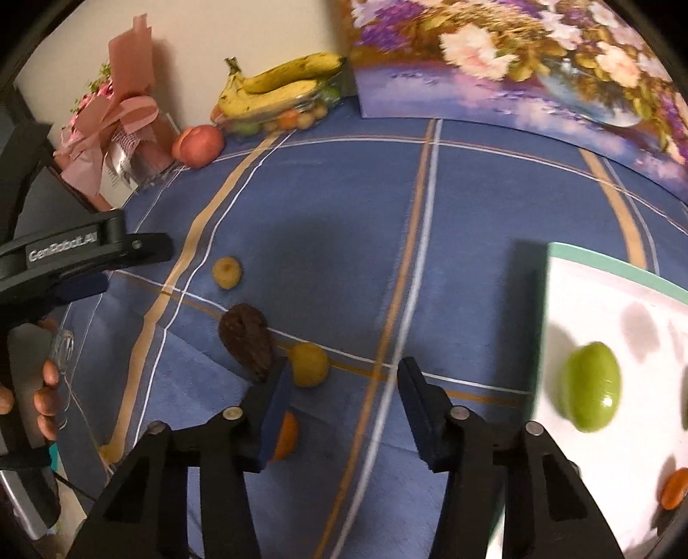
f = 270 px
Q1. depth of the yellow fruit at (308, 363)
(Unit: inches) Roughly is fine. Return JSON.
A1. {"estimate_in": 6}

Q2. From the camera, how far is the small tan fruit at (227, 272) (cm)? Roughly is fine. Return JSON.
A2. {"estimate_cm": 20}

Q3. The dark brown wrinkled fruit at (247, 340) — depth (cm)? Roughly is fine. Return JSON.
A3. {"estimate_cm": 16}

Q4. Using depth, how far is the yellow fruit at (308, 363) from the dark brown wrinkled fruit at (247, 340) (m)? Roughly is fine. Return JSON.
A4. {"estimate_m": 0.04}

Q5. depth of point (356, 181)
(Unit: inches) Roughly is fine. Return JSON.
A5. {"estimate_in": 9}

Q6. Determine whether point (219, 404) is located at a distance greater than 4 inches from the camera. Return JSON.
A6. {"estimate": true}

